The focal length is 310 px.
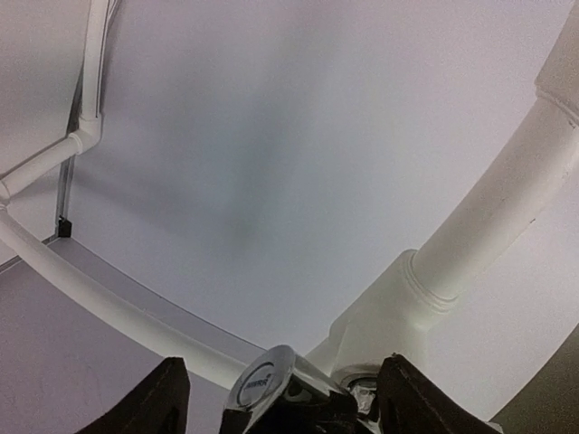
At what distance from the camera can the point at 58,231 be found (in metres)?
0.439

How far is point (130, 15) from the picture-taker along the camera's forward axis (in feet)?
1.059

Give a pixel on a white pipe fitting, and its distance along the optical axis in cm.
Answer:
(389,312), 11.5 cm

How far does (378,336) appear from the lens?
0.109m

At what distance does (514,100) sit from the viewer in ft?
0.972

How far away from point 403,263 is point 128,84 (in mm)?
401

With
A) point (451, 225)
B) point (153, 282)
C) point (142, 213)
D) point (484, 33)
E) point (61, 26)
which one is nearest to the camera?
point (451, 225)

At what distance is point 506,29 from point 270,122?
326mm

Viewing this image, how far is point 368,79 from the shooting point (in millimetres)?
321

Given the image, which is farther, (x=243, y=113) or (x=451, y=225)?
(x=243, y=113)

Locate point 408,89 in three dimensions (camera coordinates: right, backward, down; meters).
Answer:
(0.144, -0.317, -0.147)

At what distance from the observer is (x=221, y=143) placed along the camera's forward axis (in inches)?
14.59

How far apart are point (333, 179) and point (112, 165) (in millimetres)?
310

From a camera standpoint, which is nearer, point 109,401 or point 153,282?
point 109,401

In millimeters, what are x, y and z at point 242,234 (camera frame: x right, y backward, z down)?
(-54, -408, 22)

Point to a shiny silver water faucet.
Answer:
[264, 389]

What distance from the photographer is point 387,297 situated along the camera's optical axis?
119 mm

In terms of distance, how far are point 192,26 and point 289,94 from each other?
0.152m

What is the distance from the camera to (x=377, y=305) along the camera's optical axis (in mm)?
121
